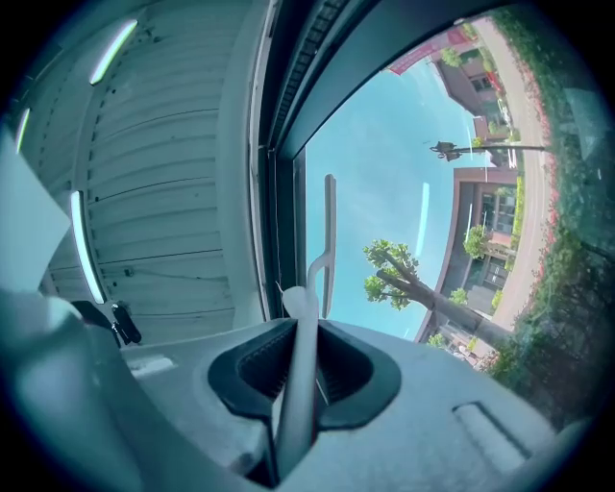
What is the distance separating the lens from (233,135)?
89.5 cm

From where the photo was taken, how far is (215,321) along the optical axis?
1439mm

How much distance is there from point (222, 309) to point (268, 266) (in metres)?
1.452

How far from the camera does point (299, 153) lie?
35.8 cm

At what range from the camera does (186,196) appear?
1.078m

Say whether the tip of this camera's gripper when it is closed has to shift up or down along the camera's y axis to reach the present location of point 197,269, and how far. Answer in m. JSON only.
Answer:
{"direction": "down", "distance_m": 0.177}

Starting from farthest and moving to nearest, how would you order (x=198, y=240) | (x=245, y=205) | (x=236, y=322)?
(x=198, y=240), (x=245, y=205), (x=236, y=322)

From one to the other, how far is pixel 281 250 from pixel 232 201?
2.881ft

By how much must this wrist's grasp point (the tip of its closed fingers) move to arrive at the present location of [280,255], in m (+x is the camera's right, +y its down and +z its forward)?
(-0.075, -0.028, 0.317)

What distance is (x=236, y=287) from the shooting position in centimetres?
125.7

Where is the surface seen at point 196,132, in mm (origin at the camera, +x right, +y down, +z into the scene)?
(-1032, -1062, 941)

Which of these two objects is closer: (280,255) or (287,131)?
(287,131)

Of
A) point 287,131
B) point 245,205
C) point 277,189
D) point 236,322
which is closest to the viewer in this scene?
point 287,131

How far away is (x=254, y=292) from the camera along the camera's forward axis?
112.9 centimetres

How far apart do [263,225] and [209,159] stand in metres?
1.238

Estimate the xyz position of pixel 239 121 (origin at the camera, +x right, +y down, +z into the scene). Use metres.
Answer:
(-0.521, -0.956, 0.850)

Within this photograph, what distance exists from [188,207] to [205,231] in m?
0.277

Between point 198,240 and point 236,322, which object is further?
point 198,240

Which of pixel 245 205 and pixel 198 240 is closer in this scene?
pixel 245 205

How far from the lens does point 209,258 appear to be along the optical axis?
4.185 feet

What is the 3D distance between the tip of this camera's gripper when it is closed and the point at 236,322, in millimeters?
908

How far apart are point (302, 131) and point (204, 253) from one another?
1445mm

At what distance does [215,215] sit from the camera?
121.3 centimetres

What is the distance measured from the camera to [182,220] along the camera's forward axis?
1110 mm

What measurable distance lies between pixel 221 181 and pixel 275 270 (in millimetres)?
1032

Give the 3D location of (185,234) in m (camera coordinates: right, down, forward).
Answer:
(-1.163, -0.112, 1.152)
